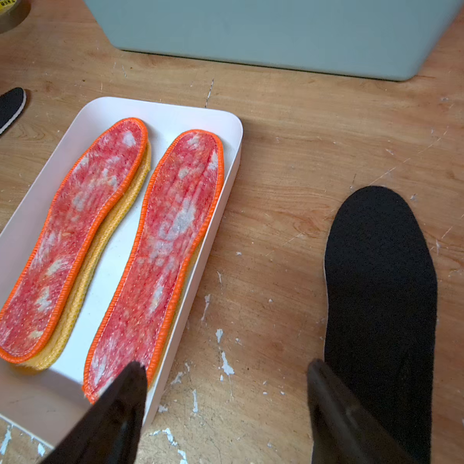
Prompt: Which way and how far, horizontally and vertically, to line the fingers up with the red-and-white mottled insole at <97, 181>? Reply in plain English.
Response: Go 132 millimetres left and 7 millimetres up.

Prompt: How far does the arm still need to advance before the fingertips are even with the red-and-white mottled insole at <97, 181>? Reply in plain English.
Response: About 194 millimetres, forward only.

Prompt: What is the current distance between the fingertips and the black insole at <380, 274>? Reply in plain English.
Response: approx 168 millimetres

